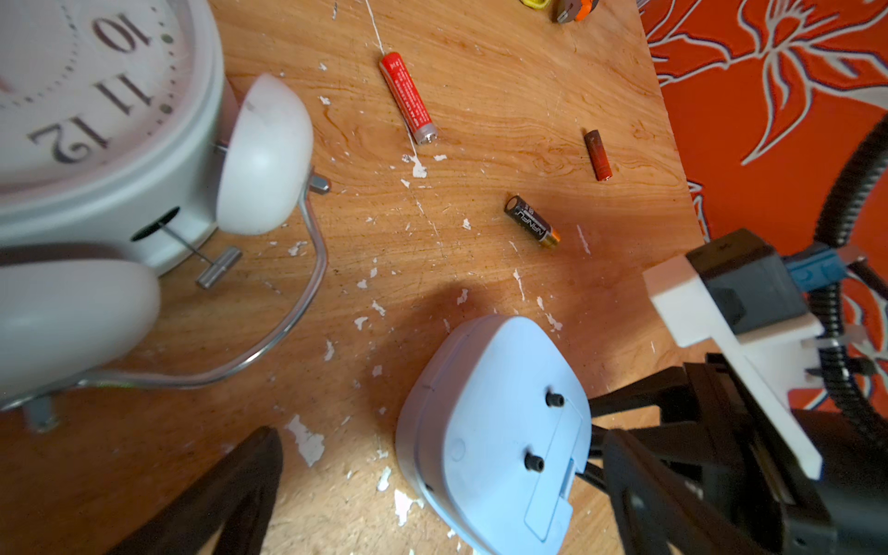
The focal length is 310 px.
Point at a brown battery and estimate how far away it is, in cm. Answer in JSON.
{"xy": [597, 155], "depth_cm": 31.8}
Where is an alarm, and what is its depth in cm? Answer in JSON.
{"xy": [490, 431], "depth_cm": 13.0}
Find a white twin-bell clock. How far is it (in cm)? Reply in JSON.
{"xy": [95, 121], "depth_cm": 7.3}
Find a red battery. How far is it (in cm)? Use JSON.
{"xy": [407, 97], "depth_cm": 17.8}
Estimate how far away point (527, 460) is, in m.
0.137
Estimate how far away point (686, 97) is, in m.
0.571
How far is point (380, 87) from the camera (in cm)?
18.0
